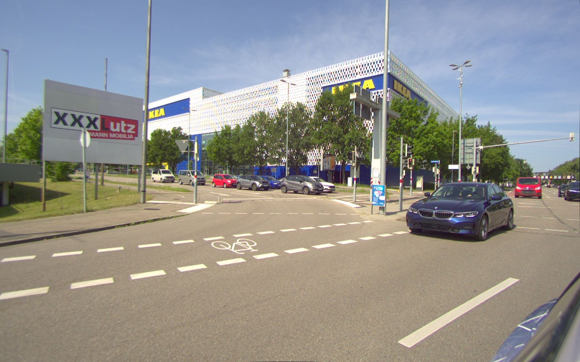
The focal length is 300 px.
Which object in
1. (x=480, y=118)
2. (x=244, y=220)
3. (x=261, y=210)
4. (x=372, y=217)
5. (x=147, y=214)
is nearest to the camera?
(x=244, y=220)

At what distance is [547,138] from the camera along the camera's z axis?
29.8m

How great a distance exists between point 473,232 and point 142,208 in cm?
1178

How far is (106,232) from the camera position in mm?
7836

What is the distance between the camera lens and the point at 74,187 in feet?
89.1

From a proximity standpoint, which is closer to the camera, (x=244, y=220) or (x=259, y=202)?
(x=244, y=220)

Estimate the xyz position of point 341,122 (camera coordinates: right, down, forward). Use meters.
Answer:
(10.49, -10.05, 56.72)

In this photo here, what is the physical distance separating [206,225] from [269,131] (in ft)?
207

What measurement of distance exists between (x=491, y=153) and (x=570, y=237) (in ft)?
166

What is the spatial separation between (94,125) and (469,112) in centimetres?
5623

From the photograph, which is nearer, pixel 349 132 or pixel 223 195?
pixel 223 195

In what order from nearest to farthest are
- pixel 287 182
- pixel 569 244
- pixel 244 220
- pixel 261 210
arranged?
pixel 569 244 → pixel 244 220 → pixel 261 210 → pixel 287 182

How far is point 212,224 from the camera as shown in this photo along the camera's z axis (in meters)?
9.39

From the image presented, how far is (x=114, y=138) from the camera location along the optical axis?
60.3 ft

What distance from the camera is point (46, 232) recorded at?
23.7 feet

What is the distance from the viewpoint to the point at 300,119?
6304 centimetres

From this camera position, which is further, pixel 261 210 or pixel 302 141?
pixel 302 141

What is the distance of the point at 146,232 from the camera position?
7.98 metres

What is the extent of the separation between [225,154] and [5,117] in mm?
45722

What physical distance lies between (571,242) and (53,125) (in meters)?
21.9

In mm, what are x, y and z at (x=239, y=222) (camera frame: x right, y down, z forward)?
(-1533, 1425, 9840)

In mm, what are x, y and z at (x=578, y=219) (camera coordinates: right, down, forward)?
(11185, 1541, 11457)

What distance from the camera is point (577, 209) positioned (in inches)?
601
